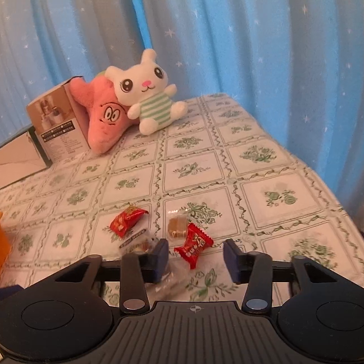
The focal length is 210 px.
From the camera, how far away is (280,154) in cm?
28.1

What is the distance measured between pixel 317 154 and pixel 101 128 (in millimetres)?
696

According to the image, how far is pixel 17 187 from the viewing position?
0.471m

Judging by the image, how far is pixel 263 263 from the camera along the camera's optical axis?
0.079 m

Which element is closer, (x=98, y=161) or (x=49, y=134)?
(x=98, y=161)

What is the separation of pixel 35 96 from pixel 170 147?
77.7 centimetres

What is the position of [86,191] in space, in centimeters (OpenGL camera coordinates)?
(-16.5, -1.5, -33.5)

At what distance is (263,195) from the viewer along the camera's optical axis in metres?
0.235

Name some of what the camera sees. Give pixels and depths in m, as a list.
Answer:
- red candy (194, 246): 0.190 m

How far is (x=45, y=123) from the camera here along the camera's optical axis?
43.1 cm

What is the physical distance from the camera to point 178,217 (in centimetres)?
23.6

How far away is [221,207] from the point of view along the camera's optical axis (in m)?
0.239

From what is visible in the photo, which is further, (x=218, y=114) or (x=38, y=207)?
(x=218, y=114)

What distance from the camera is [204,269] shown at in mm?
185

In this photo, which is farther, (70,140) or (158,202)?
(70,140)

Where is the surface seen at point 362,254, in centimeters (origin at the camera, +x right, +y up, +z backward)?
(17.4, -6.8, -13.7)

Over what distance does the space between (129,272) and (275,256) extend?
15.0 cm

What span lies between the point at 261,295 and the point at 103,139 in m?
0.422
